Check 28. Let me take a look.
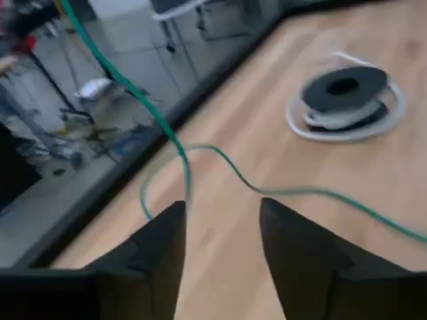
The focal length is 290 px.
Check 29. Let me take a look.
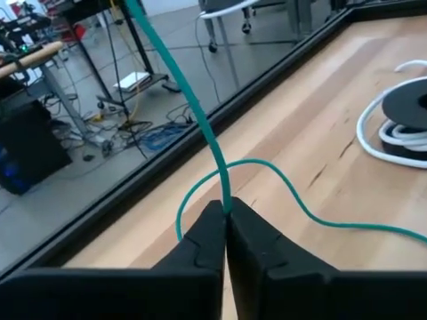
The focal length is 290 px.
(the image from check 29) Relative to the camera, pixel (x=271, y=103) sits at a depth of 33.5 centimetres.
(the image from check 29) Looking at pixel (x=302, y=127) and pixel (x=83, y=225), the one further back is pixel (x=302, y=127).
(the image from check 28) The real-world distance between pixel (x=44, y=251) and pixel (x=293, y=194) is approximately 22.4 centimetres.
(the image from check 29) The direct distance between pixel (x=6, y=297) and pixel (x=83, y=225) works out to 21.6 centimetres.
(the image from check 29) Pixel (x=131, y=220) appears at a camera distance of 24.6 centimetres.
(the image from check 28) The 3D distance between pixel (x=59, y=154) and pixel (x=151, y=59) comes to 160.1 centimetres.
